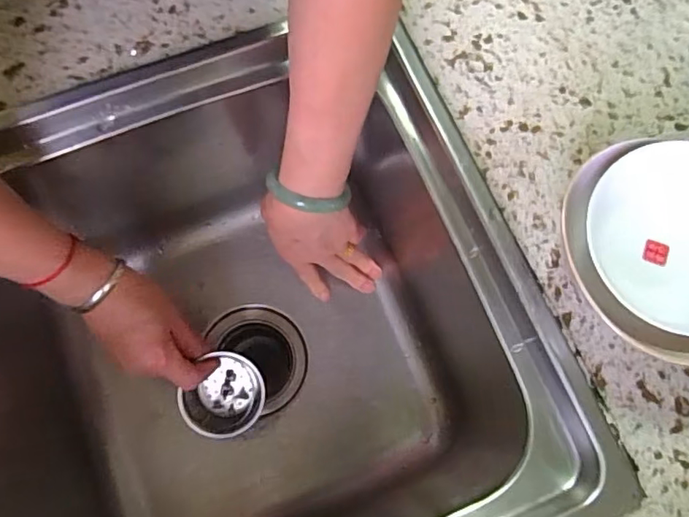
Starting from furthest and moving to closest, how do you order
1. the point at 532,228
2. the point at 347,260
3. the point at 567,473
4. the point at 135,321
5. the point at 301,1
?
the point at 347,260
the point at 135,321
the point at 532,228
the point at 567,473
the point at 301,1

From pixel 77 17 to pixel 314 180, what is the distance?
8.84 inches

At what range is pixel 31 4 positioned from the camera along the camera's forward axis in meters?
0.421

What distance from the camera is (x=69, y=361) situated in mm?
526

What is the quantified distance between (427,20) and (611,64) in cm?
14.4

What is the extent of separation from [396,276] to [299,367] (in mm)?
136

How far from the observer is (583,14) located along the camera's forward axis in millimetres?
429

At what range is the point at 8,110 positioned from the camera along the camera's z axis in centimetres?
39.9

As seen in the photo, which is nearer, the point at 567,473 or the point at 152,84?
the point at 567,473

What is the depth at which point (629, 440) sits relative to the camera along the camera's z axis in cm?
34.4

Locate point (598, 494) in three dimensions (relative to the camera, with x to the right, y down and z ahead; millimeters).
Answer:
(151, 140, 327)

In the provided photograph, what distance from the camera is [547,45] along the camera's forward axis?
420mm

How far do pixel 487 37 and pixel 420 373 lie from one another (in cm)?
30.5

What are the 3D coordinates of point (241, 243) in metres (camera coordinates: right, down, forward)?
(-0.115, -0.017, 0.611)

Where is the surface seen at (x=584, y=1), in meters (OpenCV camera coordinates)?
(0.189, -0.202, 0.433)

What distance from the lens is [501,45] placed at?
42.1 centimetres

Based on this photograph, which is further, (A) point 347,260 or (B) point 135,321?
(A) point 347,260

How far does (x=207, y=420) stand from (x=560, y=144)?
39.2 cm

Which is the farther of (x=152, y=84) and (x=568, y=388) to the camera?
(x=152, y=84)

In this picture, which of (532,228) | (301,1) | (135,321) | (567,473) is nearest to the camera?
(301,1)

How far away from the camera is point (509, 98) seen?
0.407 metres

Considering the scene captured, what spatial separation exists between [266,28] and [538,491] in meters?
0.379

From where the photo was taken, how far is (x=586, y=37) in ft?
1.394
